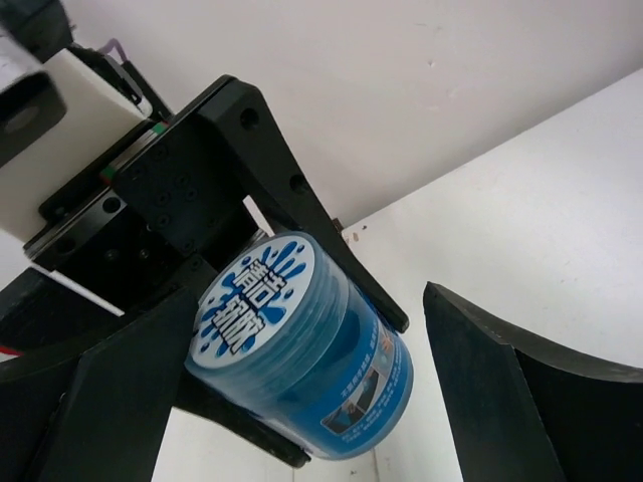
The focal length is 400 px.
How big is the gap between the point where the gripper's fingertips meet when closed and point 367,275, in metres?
0.030

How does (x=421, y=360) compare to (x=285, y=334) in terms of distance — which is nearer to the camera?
(x=285, y=334)

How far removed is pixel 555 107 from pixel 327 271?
71.9cm

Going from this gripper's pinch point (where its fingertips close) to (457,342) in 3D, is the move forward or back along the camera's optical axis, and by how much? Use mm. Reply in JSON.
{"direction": "back", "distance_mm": 37}

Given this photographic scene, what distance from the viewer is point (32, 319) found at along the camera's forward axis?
113mm

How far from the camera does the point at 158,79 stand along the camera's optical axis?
0.637m

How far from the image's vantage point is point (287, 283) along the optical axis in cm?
13.1

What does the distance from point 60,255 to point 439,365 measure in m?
0.132

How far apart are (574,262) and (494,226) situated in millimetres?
122

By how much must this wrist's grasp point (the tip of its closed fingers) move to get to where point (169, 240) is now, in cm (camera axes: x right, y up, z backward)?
(-5.5, 2.1, -0.6)

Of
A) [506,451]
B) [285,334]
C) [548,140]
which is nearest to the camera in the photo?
[506,451]

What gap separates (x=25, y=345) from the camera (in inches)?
4.49

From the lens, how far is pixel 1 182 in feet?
0.382

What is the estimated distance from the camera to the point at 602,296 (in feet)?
1.235

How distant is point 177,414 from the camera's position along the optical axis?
24.00 inches

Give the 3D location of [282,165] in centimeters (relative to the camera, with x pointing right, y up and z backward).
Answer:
(-1.6, 3.0, -15.3)

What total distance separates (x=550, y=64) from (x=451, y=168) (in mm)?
223

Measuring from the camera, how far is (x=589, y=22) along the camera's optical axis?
2.005 ft

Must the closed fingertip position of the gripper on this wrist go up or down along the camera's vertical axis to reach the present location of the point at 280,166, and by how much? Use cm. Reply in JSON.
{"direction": "up", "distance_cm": 4.9}

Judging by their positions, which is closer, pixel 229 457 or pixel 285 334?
pixel 285 334

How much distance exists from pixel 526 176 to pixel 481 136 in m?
0.170

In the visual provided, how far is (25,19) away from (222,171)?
0.079 m

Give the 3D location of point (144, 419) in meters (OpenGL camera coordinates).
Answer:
(-0.049, -0.048, -0.107)

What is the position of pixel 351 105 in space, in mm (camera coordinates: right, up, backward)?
(47, 234, -672)

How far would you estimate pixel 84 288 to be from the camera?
0.484 ft

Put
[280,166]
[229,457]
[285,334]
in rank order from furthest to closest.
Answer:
[229,457] → [280,166] → [285,334]

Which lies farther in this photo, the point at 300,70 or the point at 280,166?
the point at 300,70
